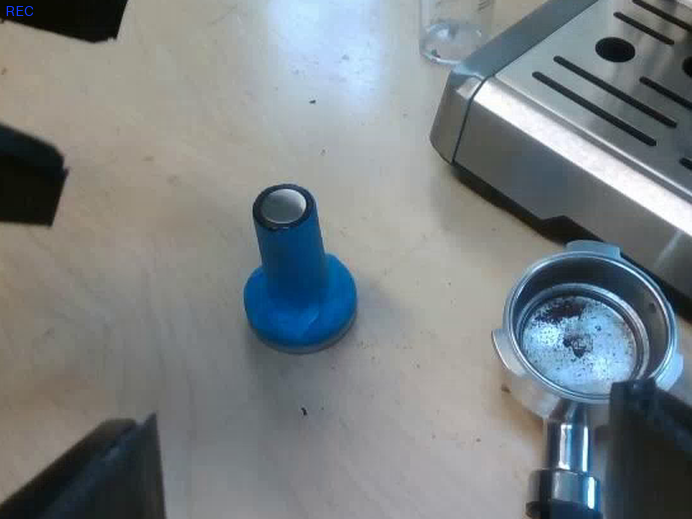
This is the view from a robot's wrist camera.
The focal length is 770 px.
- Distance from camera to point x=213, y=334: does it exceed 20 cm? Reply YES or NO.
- YES
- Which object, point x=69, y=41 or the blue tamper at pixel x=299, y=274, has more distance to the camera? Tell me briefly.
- Point x=69, y=41, I'd say.
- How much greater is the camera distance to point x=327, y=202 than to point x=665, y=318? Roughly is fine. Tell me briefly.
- Around 13 cm deeper.
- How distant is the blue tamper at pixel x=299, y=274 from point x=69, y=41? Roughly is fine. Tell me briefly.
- Roughly 26 cm.
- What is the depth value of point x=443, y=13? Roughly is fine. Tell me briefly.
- 43 cm, roughly.
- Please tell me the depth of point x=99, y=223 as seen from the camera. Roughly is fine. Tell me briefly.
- 40 cm or so.
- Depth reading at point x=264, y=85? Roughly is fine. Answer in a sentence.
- It's roughly 45 cm from the lens.
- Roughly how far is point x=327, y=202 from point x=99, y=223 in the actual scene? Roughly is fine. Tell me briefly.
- Roughly 11 cm in a straight line.
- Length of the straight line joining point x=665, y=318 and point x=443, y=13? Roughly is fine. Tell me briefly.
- Looks like 23 cm.
